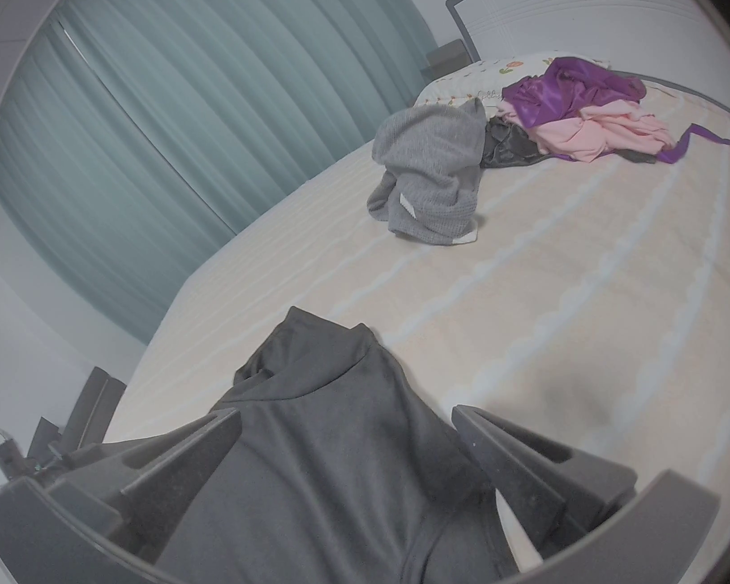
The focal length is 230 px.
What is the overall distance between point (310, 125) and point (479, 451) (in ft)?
4.804

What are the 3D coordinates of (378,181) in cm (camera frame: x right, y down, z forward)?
(3.3, -24.5, 48.9)

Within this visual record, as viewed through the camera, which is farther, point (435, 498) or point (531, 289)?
point (531, 289)

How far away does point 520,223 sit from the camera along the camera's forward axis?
0.707 feet

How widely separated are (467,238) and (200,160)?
149.2 centimetres

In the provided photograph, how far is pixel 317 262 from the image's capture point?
1.211 feet

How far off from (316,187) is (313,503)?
845 mm

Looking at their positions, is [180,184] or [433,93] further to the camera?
[180,184]

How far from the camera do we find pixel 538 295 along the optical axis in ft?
0.522

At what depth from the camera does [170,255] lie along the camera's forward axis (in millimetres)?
1302

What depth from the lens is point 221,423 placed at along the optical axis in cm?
7.0

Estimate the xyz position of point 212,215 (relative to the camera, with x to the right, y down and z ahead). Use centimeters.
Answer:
(-95.4, -49.4, 123.9)

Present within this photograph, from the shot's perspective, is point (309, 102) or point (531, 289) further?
point (309, 102)

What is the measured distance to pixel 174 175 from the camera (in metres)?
1.026

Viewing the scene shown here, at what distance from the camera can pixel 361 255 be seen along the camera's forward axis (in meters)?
0.315

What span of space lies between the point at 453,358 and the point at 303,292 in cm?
23.0

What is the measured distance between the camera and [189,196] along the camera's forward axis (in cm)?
112.7

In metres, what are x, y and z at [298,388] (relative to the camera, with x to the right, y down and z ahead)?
(-0.060, 0.090, 0.199)

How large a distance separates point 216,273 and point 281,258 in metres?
0.457

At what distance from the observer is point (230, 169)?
1.121m

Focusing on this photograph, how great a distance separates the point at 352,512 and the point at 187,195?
164.7 centimetres

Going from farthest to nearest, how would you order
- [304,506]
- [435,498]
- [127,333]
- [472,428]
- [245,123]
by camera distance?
[127,333] → [245,123] → [304,506] → [435,498] → [472,428]

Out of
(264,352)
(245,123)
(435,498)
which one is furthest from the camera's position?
(245,123)
